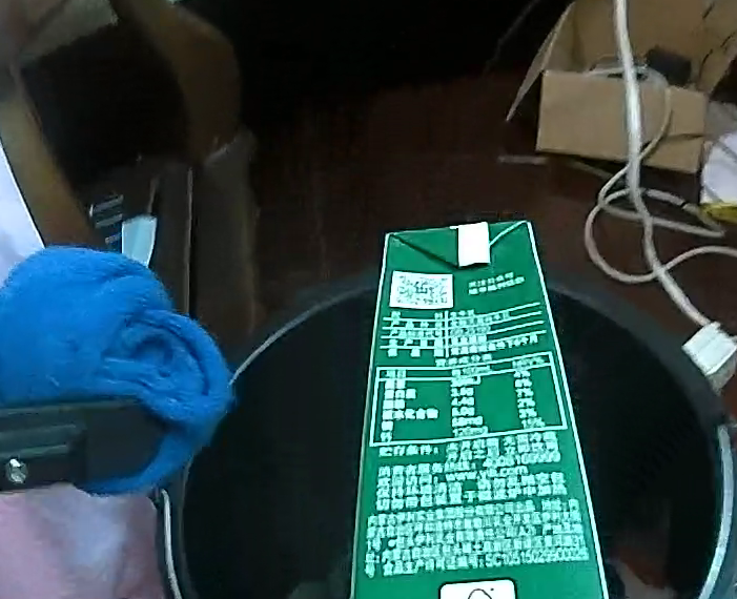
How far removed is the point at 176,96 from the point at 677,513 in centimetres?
66.8

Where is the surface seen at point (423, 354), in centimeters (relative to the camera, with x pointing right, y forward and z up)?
(1.1, 12.8, -1.1)

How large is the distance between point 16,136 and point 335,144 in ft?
2.276

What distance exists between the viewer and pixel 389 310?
143 mm

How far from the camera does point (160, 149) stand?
31.07 inches

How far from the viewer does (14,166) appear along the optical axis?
21.7cm

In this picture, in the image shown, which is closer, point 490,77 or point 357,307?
point 357,307

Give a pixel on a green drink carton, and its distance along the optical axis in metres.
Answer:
(479, 481), 0.099 metres

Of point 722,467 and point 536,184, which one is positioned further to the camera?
point 536,184

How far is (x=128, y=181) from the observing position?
775 millimetres

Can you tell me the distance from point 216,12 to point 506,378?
0.869 m

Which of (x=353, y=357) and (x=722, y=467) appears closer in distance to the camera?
(x=722, y=467)

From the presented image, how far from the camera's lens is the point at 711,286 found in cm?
59.1

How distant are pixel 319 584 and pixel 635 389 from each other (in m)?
0.239

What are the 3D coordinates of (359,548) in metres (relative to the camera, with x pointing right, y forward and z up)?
(-0.002, 0.094, -0.038)

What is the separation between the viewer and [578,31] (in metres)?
0.873

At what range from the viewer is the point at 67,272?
0.466 feet

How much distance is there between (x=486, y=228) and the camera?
165 millimetres
